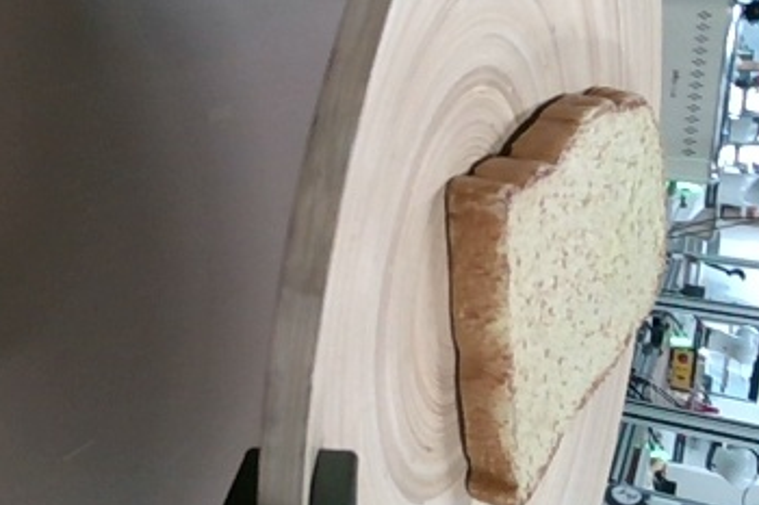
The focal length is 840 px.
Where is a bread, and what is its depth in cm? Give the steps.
Pixel: (569, 272)
Endpoints: (555, 98), (555, 456)
Size in pixels = 456 − 98 = 358 px
Physical size ≈ 11.5 cm
Depth = focal length × physical size / size in pixels = 840 × 11.5 / 358 = 27.0 cm
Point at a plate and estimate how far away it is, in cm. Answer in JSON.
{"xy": [493, 9], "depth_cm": 22.1}
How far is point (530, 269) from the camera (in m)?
0.238
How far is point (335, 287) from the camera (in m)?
0.129
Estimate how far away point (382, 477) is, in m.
0.205
